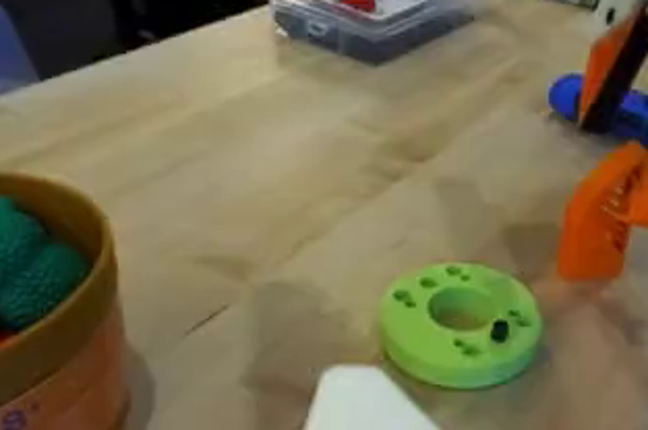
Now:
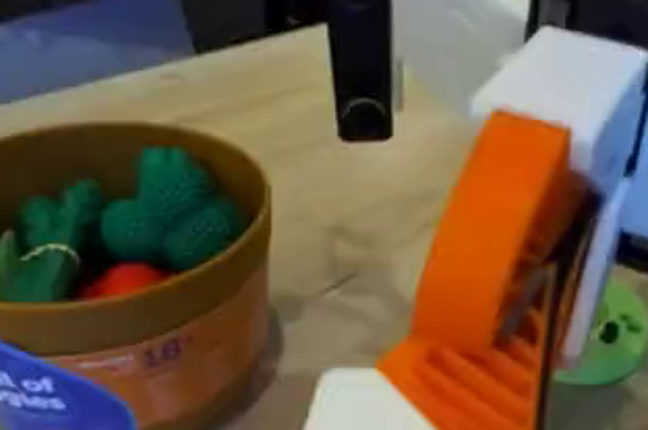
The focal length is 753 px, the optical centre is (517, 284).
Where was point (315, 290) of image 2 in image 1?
[185, 327]
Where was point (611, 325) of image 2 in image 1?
[501, 323]
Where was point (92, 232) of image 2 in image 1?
out of view
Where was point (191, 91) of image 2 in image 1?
[25, 126]
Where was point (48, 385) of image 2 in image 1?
out of view
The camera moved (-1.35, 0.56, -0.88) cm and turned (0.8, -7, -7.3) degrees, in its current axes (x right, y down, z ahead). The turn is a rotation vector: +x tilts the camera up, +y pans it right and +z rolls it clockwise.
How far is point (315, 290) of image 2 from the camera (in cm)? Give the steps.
Match in image 1: (185, 327)
Lens distortion: small
Without the rotation = (185, 327) rotated by (-0.8, 7, 7.3) degrees = (286, 300)
Parallax in x = 286 - 315 = -29 px
Pixels from centre = 286 - 517 = -231 px
Depth = (focal length * move right - pixels from centre * move ahead) / parallax = (753 * (-1.35) - (-231) * (-0.88)) / (-29) = (-1016.55 - 203.28) / (-29) = -1219.83 / (-29) = 42.1 cm
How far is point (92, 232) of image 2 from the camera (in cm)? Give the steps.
Match in image 1: out of view, so can't triangulate
Estimated depth ≈ 32.8 cm
